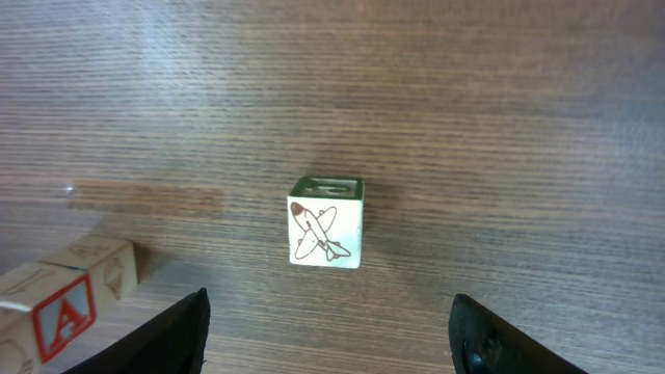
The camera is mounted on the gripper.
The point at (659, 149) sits 13.8 centimetres from the camera.
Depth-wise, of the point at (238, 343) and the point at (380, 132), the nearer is the point at (380, 132).
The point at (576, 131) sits 14.0 centimetres from the camera.
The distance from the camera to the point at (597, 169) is 14.3 centimetres.
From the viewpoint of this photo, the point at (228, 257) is 18.1 centimetres away.
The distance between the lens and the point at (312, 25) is 14.1 centimetres.
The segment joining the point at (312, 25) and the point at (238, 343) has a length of 17.7 centimetres.
